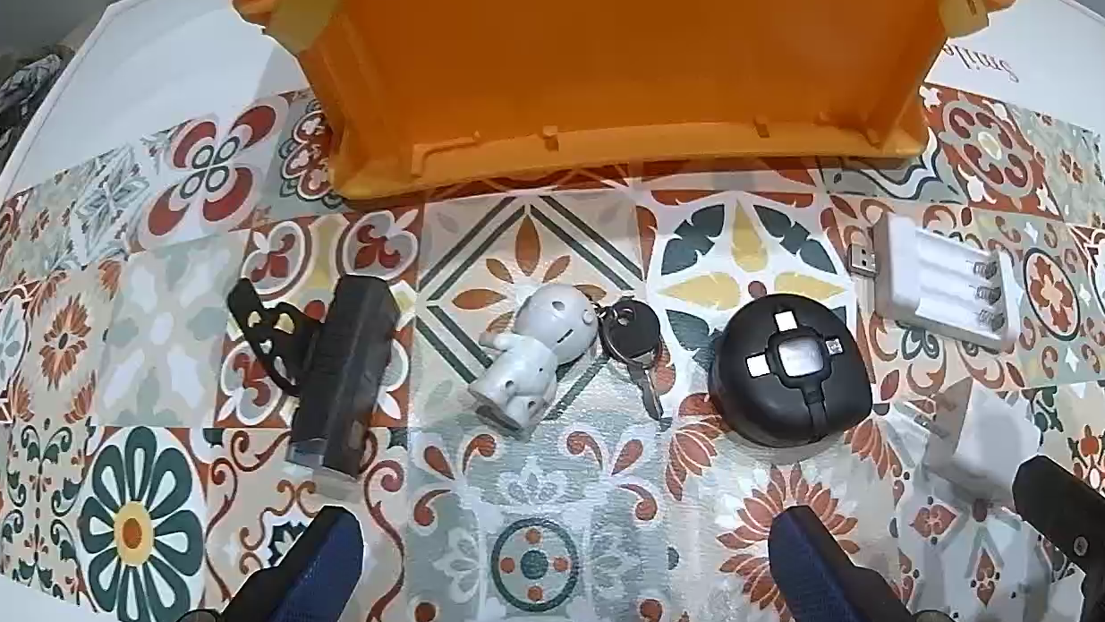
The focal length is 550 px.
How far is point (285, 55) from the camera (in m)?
0.282
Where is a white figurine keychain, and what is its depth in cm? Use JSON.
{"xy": [554, 325], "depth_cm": 18.2}
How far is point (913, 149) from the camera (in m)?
0.217
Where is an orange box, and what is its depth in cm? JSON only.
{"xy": [703, 2], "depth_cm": 15.1}
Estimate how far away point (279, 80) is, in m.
0.273
